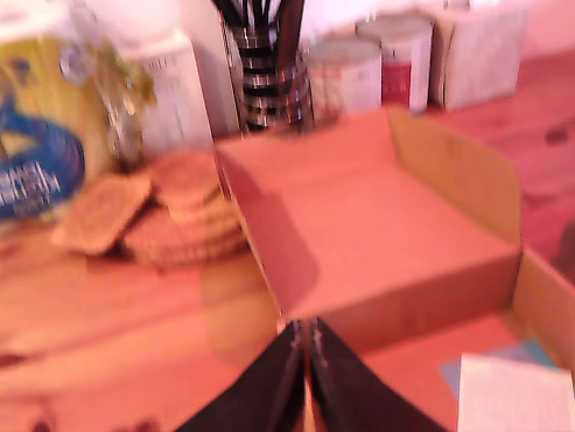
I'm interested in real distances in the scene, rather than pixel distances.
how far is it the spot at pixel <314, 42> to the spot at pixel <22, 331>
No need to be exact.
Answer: 48 cm
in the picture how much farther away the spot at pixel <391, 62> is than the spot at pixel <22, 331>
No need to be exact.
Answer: 19 cm
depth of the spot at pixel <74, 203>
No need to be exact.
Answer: 59 cm
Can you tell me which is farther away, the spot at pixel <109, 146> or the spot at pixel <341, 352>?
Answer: The spot at pixel <109, 146>
